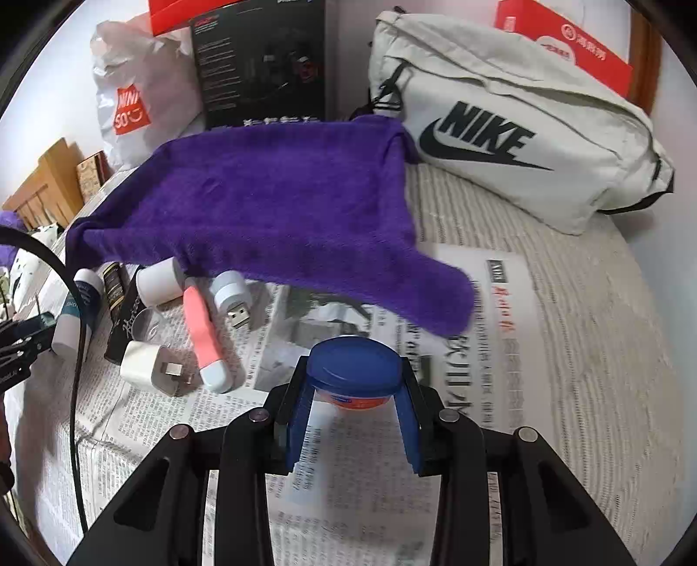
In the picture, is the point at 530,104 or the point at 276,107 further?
the point at 276,107

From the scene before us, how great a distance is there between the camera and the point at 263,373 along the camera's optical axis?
0.14m

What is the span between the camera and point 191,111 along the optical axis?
1.065 feet

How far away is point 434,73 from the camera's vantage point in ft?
0.68

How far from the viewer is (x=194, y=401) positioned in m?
0.12

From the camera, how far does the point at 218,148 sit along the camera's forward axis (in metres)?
0.30

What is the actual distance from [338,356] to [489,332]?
104 mm

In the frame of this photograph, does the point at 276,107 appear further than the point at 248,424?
Yes

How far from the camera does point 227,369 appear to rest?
131mm

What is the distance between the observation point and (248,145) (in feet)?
0.97

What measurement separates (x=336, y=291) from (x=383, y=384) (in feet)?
0.28

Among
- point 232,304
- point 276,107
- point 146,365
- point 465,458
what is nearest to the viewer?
point 465,458

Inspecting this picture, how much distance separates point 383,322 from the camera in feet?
0.52

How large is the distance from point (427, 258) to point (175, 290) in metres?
0.16

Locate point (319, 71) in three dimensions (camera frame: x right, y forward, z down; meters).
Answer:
(-0.042, 0.286, -0.294)

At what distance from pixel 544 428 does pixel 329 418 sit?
12.7 cm

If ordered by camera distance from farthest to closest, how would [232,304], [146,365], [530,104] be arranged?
[530,104], [232,304], [146,365]

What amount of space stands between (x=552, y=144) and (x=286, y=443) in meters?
0.29

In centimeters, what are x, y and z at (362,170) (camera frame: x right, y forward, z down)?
(1.3, 26.0, -11.6)

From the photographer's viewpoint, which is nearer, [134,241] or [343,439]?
[343,439]

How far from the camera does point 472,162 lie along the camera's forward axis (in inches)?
9.39

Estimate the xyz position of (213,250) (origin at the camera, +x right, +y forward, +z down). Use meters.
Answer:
(-0.090, 0.162, -0.022)

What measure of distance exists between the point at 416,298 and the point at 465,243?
92 millimetres
